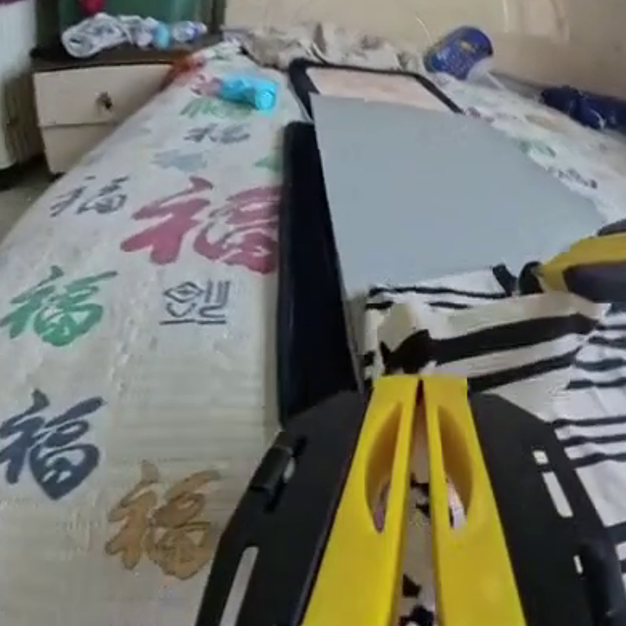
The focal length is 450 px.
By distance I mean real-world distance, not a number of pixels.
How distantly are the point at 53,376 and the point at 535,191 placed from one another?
0.911 meters

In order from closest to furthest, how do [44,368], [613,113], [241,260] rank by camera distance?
1. [44,368]
2. [241,260]
3. [613,113]

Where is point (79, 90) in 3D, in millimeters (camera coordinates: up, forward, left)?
(939, 1711, 1021)

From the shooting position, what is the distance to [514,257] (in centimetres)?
62.0

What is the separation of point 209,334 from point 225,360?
4.4 cm

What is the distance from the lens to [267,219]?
67.5 centimetres

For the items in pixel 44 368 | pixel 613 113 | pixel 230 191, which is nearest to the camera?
pixel 44 368

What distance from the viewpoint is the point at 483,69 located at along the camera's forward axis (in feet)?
6.721

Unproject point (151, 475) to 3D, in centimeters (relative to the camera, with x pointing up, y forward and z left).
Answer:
(-12.4, 34.1, 13.4)

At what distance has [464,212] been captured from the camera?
2.375ft

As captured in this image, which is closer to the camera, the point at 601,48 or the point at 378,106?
the point at 378,106

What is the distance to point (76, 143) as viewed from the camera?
1.847 m

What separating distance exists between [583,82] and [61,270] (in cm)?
279.7

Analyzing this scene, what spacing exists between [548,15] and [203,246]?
99.25 inches

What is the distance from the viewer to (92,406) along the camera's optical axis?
395mm

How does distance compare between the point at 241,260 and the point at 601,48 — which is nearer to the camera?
the point at 241,260

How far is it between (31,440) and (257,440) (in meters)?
0.210

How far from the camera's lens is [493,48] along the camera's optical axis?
2126mm

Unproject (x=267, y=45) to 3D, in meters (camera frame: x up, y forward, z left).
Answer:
(1.102, 1.734, 0.235)

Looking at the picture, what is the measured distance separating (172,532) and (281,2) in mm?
2465

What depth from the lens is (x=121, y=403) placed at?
399 mm

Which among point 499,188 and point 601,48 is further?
point 601,48

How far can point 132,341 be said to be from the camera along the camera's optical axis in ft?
1.522
